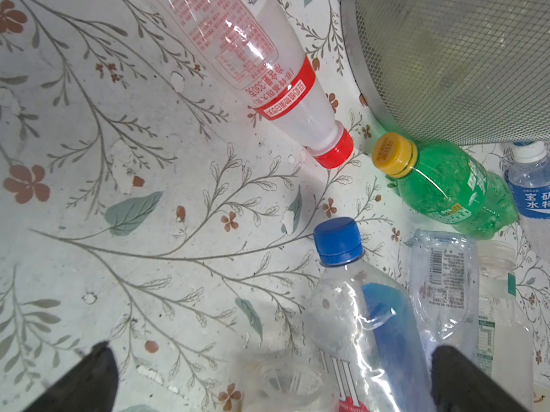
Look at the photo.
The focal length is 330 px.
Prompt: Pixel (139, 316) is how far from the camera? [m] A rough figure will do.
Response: About 0.19 m from the camera.

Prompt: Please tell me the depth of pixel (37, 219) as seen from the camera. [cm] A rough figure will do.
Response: Approximately 17 cm.

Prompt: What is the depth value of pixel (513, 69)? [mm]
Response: Estimated at 186 mm.

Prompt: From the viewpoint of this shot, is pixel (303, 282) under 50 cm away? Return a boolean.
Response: True

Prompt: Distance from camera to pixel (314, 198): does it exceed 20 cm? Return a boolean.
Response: True

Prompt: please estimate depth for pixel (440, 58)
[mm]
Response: Its depth is about 212 mm.

